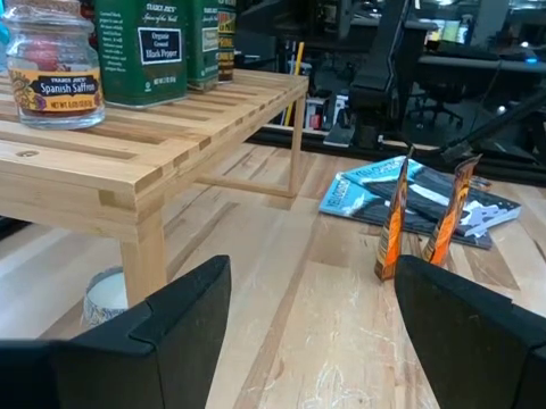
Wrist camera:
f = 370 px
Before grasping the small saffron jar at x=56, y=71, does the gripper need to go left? yes
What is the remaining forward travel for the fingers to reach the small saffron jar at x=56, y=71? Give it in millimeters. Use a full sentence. For the fingertips to be even with the small saffron jar at x=56, y=71, the arm must advance 90 mm.
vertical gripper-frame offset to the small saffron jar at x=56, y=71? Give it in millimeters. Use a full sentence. From the hand camera's perspective, the small saffron jar at x=56, y=71 is offset from the gripper centerline by 58 mm up.
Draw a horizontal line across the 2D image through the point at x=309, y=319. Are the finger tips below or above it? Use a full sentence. The finger tips appear above the point at x=309, y=319 in the 2D image.
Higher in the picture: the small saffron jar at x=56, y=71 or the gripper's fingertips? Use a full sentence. In the picture, the small saffron jar at x=56, y=71 appears higher than the gripper's fingertips.
